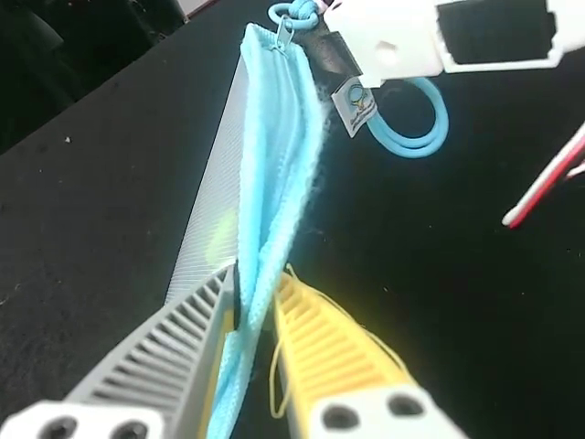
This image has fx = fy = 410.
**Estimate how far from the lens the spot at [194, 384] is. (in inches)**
about 3.5 in

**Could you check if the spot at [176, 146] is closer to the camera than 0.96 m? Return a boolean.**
true

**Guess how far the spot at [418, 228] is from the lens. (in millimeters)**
about 296 mm

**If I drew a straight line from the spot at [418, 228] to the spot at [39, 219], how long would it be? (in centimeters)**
about 36.3 cm

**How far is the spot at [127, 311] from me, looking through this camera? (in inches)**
about 13.1 in

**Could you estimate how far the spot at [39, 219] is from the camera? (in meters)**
about 0.421 m

